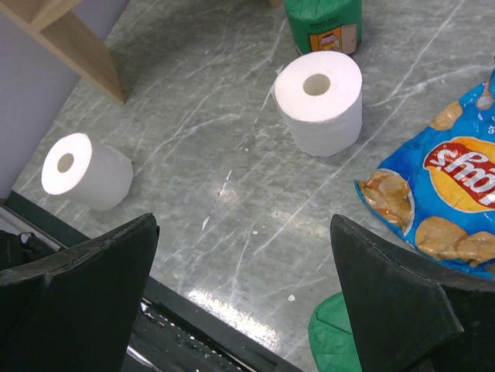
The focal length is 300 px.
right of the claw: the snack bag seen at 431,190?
Yes.
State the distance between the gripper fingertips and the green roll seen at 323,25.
39.5 cm.
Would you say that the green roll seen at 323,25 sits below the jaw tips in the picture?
No.
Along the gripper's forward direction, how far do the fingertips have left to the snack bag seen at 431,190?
15.4 cm.
